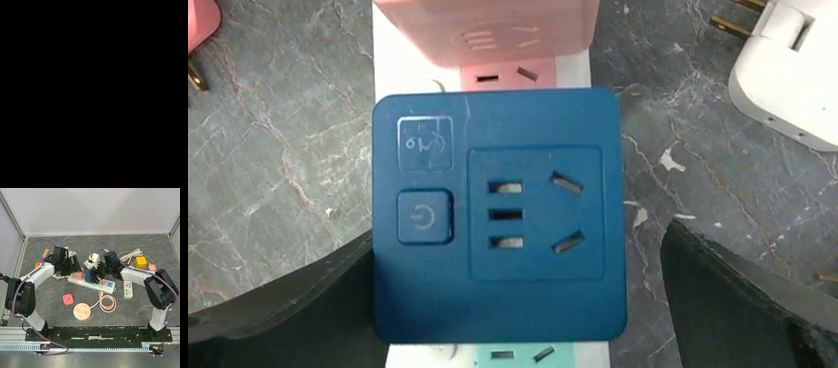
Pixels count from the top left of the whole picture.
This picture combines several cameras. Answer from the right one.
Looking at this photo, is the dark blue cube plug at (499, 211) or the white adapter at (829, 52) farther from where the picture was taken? The white adapter
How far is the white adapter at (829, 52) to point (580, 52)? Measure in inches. 3.7 in
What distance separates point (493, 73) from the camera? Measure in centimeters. 17.9 cm
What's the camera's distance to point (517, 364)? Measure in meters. 0.175 m
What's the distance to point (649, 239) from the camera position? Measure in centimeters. 20.0 cm
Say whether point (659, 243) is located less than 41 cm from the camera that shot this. Yes
